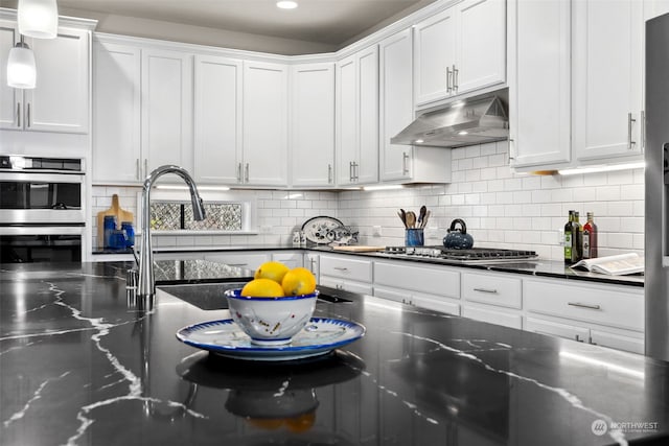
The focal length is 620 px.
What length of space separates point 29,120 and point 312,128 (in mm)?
2219

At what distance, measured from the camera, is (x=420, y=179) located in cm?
443

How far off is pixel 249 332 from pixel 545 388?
463 mm

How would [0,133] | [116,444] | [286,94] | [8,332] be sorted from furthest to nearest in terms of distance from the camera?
[286,94] > [0,133] > [8,332] > [116,444]

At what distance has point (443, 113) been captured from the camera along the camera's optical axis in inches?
158

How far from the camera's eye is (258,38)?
583 centimetres

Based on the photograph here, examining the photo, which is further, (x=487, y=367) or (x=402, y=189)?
(x=402, y=189)

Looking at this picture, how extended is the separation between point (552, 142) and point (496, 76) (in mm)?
609

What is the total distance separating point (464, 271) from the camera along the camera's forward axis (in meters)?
3.31

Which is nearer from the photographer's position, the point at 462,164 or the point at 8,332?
the point at 8,332

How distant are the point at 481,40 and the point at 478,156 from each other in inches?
33.8

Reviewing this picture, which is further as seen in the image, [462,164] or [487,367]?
[462,164]

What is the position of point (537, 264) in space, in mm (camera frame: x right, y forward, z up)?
(1087, 3291, -224)

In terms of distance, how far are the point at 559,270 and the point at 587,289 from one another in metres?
0.31

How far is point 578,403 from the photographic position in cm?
78

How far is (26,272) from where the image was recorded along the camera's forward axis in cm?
274

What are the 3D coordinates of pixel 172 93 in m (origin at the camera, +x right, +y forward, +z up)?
(-1.33, 5.06, 1.07)

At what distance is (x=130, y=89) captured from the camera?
16.1 feet

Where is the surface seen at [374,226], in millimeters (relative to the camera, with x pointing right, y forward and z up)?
(356, 5445, -28)

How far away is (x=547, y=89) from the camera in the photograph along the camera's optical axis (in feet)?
10.7

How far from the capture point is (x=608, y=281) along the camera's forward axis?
2.54 meters

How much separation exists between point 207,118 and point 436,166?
1.99 meters

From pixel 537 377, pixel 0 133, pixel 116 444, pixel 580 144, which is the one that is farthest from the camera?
pixel 0 133
